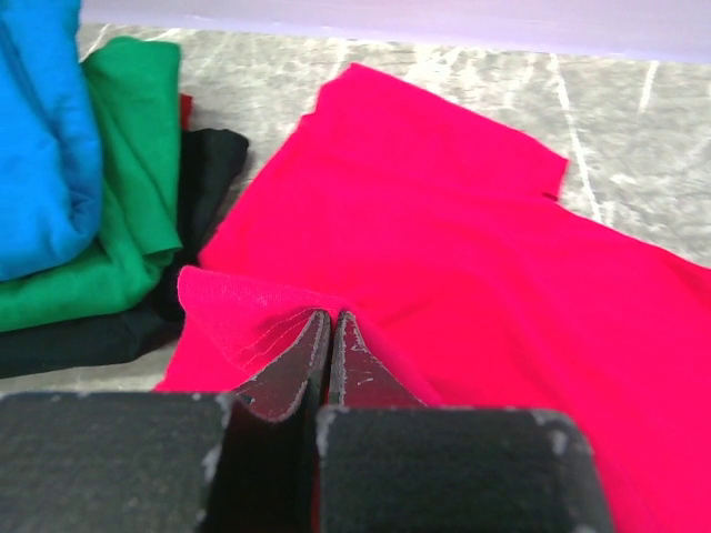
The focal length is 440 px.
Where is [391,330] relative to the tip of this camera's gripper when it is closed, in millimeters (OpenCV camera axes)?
(32, 25, 156)

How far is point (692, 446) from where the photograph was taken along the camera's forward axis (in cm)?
27.7

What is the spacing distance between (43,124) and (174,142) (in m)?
0.074

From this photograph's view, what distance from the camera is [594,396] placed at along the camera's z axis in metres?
0.287

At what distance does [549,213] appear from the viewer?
0.331m

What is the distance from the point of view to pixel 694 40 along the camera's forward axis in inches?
14.71

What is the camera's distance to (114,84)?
0.283 metres

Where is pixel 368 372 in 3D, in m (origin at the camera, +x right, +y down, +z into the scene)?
(0.003, 0.022, 0.091)

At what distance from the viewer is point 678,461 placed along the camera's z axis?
0.274 meters

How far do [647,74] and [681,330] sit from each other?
0.234 m

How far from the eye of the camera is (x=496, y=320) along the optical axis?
0.306 metres

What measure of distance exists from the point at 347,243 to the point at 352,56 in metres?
0.187

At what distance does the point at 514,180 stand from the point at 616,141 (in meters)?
0.106

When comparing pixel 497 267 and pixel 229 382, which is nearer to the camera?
pixel 229 382

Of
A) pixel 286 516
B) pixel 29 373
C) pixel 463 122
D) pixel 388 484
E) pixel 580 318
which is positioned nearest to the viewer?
pixel 388 484

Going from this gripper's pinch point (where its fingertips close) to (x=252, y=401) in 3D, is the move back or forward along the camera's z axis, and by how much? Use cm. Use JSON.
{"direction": "back", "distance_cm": 7.5}

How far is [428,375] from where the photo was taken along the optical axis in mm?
296

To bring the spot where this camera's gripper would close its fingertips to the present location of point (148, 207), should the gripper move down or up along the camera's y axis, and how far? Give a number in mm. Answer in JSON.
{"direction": "up", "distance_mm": 57}

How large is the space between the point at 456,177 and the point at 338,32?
0.183 metres

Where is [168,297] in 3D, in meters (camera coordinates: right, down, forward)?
(-0.118, 0.018, 0.276)

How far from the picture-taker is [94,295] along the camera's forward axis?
0.246 m

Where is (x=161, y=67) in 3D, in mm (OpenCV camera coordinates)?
(-128, -135, 287)

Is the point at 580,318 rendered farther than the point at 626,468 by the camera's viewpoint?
Yes

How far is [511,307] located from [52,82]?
324 millimetres

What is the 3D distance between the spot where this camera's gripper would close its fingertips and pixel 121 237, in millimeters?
171

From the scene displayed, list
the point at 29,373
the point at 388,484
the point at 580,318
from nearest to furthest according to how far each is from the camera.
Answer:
the point at 388,484, the point at 29,373, the point at 580,318

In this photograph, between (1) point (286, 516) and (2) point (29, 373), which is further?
(2) point (29, 373)
